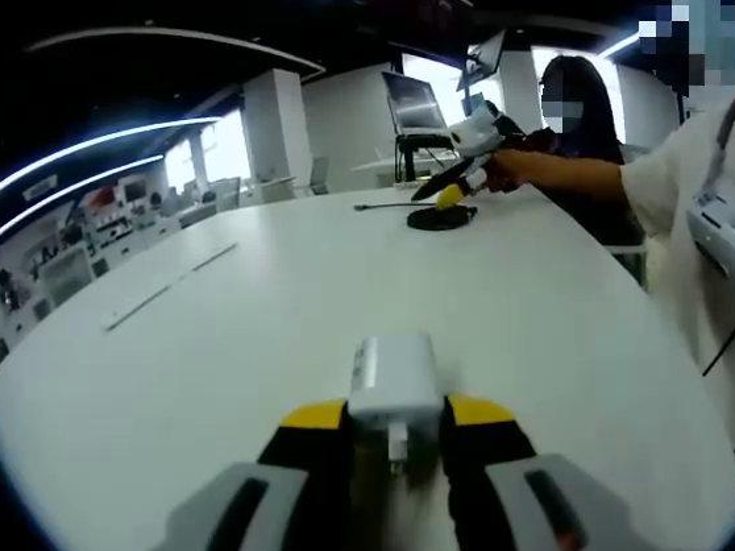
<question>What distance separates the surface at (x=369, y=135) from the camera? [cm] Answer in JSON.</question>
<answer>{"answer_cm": 460.9}</answer>
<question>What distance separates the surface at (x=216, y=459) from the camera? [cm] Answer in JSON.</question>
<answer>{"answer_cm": 10.4}</answer>
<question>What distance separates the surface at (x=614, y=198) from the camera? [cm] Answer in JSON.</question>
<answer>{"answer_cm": 34.2}</answer>
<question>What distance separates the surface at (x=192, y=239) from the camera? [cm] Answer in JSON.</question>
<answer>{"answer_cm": 67.0}</answer>
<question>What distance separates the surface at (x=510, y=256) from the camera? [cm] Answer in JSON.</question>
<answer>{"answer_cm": 25.2}</answer>
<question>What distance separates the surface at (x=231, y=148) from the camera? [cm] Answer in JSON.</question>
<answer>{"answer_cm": 504.6}</answer>
